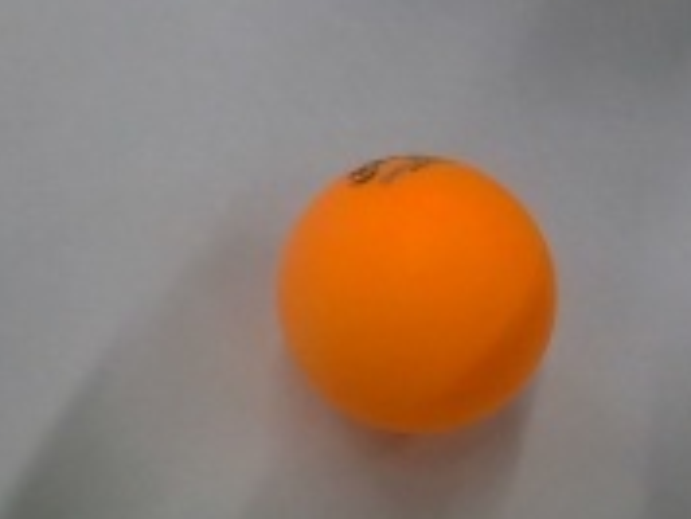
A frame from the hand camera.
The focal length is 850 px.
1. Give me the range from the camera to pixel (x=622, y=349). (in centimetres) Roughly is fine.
16 centimetres
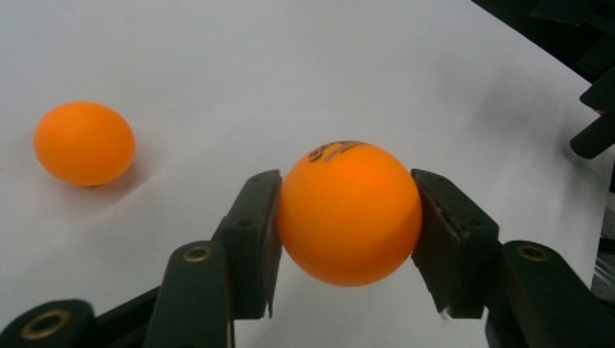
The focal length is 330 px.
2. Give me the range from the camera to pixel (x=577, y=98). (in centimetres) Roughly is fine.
39 centimetres
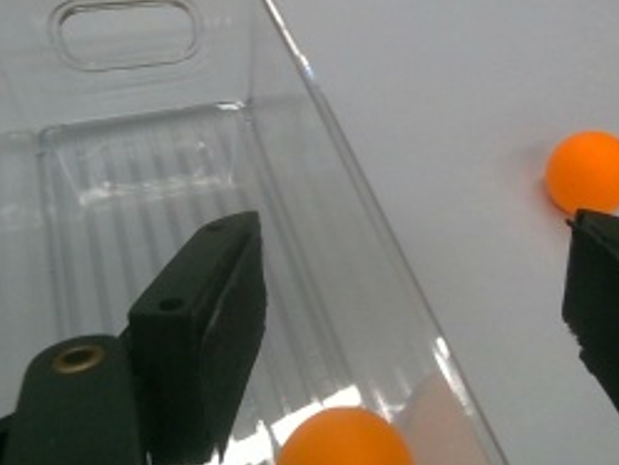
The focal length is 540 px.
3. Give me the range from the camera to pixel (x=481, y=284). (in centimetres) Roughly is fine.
23 centimetres
